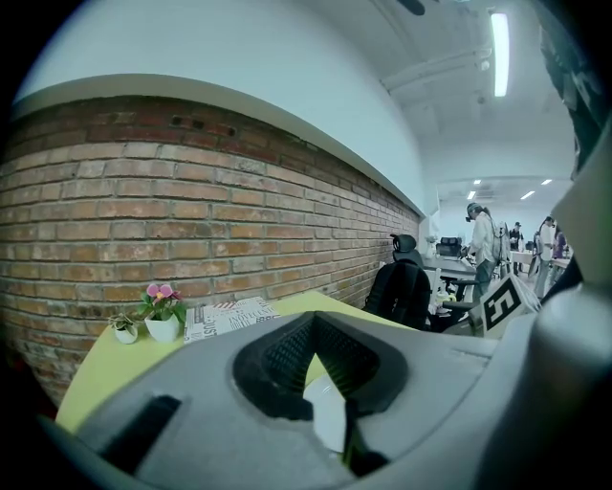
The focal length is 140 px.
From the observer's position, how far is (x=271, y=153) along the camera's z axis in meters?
0.500

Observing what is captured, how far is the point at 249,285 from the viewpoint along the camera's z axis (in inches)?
18.76

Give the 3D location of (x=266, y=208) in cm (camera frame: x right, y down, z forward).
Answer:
(-15.8, -12.7, 50.7)

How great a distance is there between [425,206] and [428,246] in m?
0.962

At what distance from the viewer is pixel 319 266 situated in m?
0.694

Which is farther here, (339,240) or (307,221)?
(339,240)

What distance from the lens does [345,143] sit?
57.1 cm

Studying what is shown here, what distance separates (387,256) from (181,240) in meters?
1.447

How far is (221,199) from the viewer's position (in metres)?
0.407

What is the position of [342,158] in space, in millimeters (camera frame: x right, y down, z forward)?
(174, -442, 682)

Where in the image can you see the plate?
(329, 413)

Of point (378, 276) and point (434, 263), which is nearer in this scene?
point (378, 276)

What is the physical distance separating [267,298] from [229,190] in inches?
16.03

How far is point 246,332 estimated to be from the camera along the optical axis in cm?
6.9

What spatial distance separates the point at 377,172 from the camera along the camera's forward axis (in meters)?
0.806

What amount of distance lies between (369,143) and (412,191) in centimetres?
105.5

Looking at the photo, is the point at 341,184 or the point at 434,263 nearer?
the point at 341,184

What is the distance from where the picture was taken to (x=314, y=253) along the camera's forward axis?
26.19 inches
